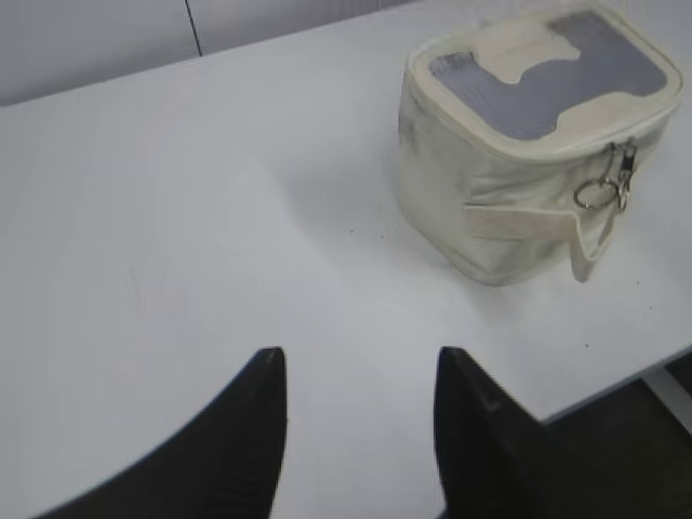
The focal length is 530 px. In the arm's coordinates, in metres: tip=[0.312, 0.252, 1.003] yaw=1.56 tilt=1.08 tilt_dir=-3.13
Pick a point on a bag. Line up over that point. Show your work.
Bag: at (508, 207)
Where the gripper would land: below the picture
Gap right in the picture ≈ 0.103 m
Gap up in the picture ≈ 0.215 m
Picture right, in the arm's axes = (cos(yaw), sin(yaw)) = (cos(1.56), sin(1.56)) = (0.011, 1.000)
Picture up, in the arm's axes = (-sin(yaw), cos(yaw)) = (-1.000, 0.011)
Move = gap right × picture right + gap up × picture up = 0.103 × (0.011, 1.000) + 0.215 × (-1.000, 0.011) = (-0.214, 0.105) m
New position = tip + move = (0.312, 0.252) + (-0.214, 0.105) = (0.098, 0.357) m
Distance to move = √((-0.214)² + 0.105²) = 0.238 m
Lined up to begin with (within 0.02 m)? 0.238 ≥ 0.02, so no
